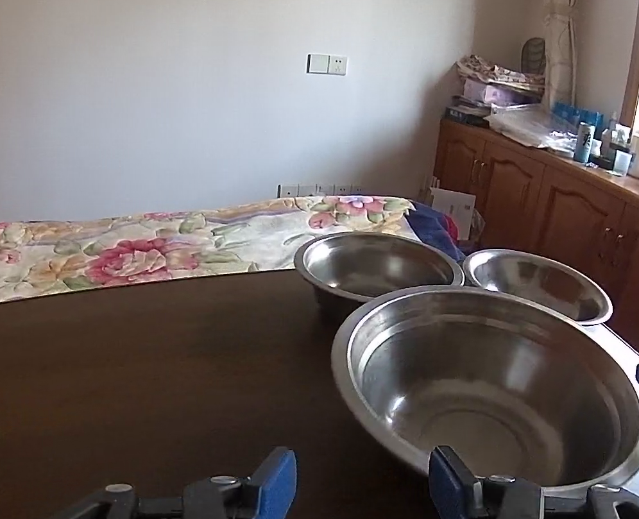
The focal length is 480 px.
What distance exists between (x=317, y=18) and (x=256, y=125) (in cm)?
51.8

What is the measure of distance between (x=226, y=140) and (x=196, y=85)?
0.27m

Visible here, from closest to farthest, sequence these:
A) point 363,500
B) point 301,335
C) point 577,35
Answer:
point 363,500 → point 301,335 → point 577,35

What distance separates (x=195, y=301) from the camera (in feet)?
1.20

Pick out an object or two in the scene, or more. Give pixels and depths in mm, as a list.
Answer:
- medium bowl (378,269): 399 mm
- large bowl (490,384): 252 mm
- floral cover (137,256): 1038 mm
- small bowl (538,285): 403 mm

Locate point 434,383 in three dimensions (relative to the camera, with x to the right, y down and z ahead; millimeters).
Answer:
(63, 68, 254)

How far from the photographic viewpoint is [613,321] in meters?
1.22

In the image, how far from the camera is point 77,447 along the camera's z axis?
0.22 metres

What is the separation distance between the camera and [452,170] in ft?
6.86

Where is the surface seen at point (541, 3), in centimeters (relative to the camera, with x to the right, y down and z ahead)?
(101.6, -131.1, 191.9)

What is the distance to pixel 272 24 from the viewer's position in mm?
1777

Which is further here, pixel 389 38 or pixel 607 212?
pixel 389 38

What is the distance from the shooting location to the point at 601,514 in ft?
0.23

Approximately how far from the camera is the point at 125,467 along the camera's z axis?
0.691 ft

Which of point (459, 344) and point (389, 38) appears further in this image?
point (389, 38)

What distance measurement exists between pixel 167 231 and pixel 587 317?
40.79 inches

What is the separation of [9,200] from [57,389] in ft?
6.18

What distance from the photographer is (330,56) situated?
189.5 centimetres
